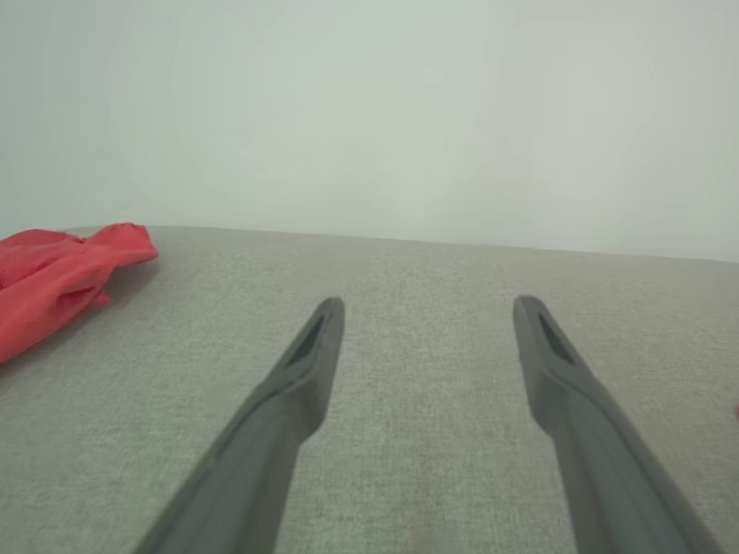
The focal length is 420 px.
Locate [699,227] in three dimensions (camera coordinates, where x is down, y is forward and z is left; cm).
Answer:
(-7.5, 55.0, -48.9)

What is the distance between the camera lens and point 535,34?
1.502 ft

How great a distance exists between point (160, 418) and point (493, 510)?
159 mm

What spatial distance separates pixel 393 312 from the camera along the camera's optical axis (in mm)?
278

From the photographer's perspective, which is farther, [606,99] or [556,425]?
[606,99]

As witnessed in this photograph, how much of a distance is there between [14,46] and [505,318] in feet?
1.984

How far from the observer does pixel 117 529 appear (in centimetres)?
16.2

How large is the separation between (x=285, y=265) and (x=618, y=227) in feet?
1.581

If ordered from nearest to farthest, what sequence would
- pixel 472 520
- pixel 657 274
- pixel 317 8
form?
pixel 472 520 → pixel 657 274 → pixel 317 8

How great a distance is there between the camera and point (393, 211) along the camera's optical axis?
1.839 ft

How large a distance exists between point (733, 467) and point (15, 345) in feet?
1.215

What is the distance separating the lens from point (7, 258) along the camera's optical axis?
269mm

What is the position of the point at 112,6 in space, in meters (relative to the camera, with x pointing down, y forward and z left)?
(-0.289, 0.474, 0.273)

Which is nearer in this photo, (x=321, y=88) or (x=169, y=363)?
(x=169, y=363)

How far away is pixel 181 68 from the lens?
0.497 metres

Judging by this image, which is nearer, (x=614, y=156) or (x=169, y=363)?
(x=169, y=363)

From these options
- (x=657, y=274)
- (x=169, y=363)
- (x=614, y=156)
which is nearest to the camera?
(x=169, y=363)

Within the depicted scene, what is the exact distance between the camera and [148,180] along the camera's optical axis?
55.4cm

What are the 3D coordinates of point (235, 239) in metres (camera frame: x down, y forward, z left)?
(-0.033, 0.387, 0.118)

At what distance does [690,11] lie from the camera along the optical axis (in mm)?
433

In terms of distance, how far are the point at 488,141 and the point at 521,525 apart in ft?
1.509

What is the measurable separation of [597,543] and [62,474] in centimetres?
21.1

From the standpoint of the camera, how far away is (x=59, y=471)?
183 millimetres
